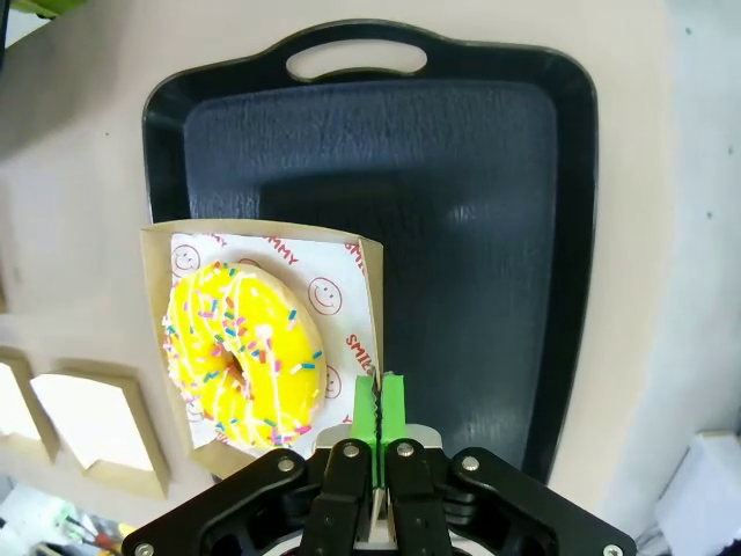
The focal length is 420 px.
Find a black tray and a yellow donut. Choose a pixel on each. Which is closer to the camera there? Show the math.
Black tray: at (459, 162), depth: about 25.1 cm
Yellow donut: at (243, 344), depth: about 16.2 cm
Comparison: 16.2 < 25.1
Closer to the camera: yellow donut
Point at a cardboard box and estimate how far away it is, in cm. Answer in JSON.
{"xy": [220, 458], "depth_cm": 19.6}
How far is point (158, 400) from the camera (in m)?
0.346
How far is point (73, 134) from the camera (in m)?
0.271
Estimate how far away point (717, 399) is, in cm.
122.8
